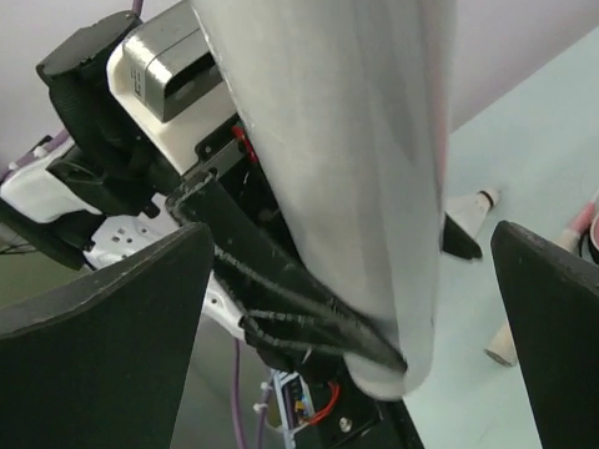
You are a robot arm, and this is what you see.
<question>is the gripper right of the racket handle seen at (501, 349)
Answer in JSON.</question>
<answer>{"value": false}</answer>
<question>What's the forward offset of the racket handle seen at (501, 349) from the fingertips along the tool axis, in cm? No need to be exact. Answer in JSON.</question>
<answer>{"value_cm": 9}</answer>
